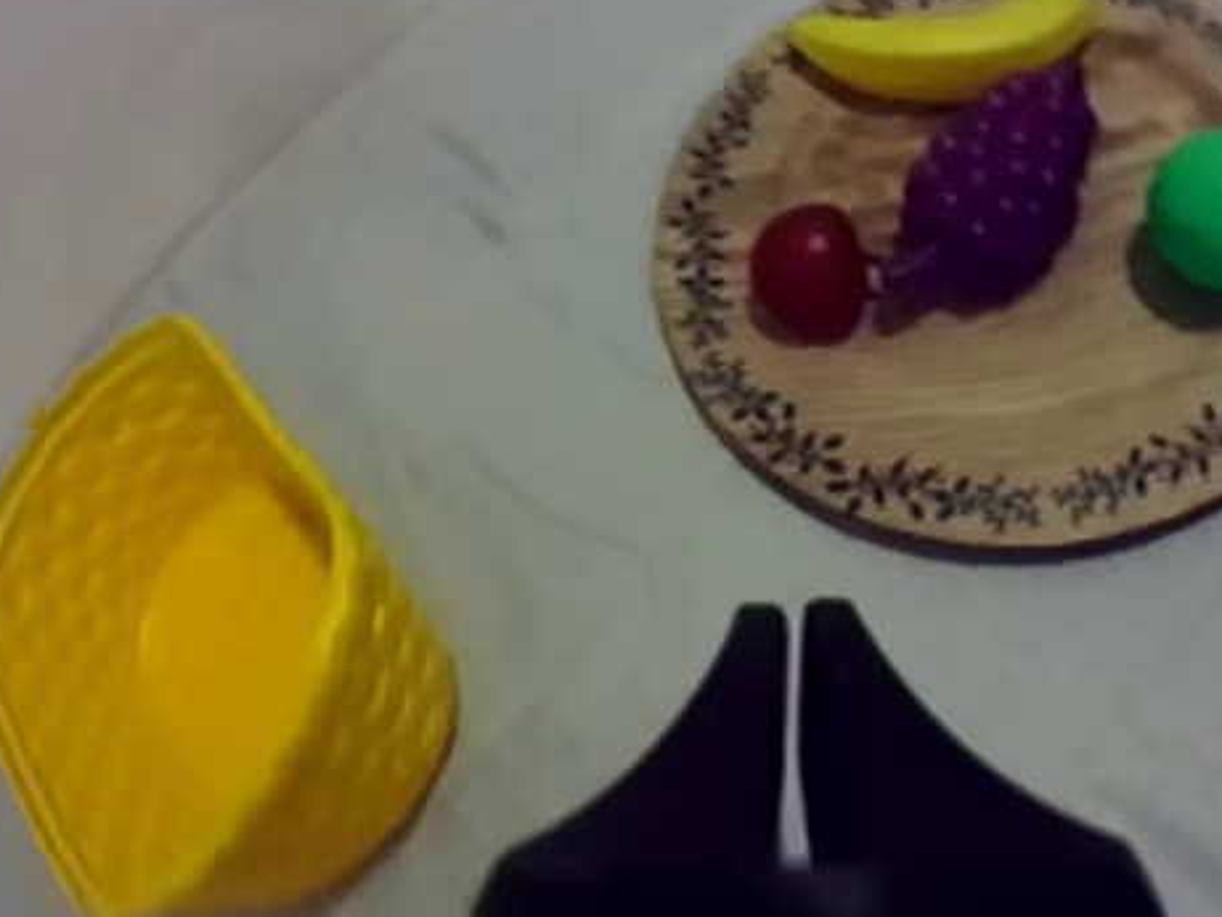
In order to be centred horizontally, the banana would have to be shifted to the left.
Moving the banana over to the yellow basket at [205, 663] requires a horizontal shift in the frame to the left.
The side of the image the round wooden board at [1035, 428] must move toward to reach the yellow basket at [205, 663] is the left.
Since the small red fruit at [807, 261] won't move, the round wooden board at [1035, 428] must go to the left in the image to meet it.
